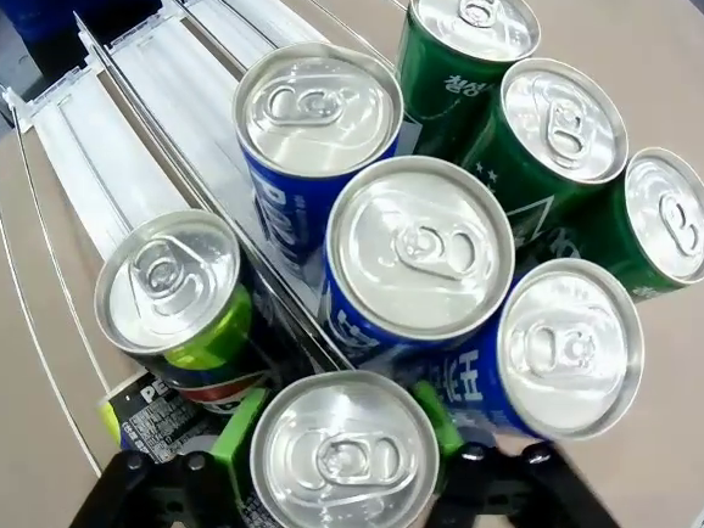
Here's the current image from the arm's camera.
range to the black can at (342, 455) (centimetres)	10.3
range to the black-and-green can at (171, 284) (centimetres)	11.5
range to the surface at (301, 254) (centimetres)	18.5
